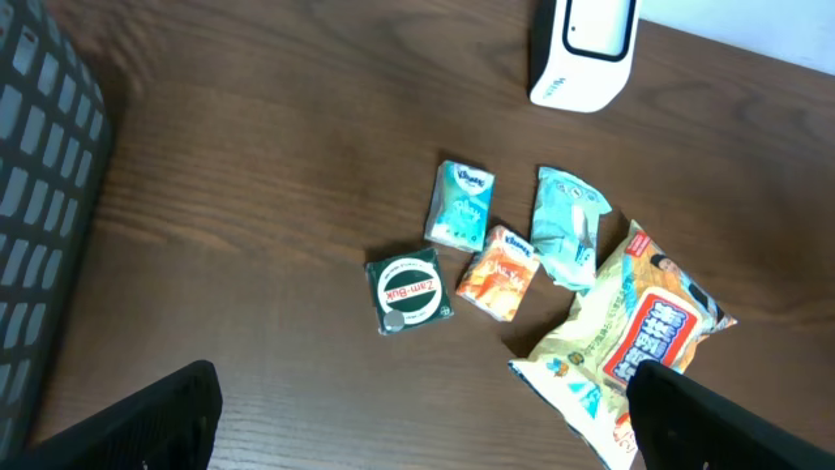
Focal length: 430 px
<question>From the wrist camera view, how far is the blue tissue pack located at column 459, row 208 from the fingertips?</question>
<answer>~0.289 meters</answer>
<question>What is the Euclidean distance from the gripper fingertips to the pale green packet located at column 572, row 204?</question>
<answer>~0.349 meters</answer>
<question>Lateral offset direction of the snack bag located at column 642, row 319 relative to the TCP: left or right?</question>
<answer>right</answer>
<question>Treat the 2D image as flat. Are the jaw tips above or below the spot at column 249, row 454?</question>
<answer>above</answer>
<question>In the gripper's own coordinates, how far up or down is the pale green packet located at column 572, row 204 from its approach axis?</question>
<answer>down: 0.079 meters</answer>
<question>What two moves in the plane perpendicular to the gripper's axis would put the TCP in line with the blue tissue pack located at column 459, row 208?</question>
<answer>right: 0.034 meters, then down: 0.072 meters</answer>
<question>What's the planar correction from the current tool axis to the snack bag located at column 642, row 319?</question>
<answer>right: 0.192 meters, then down: 0.154 meters</answer>
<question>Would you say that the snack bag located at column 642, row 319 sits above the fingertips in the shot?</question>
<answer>yes</answer>
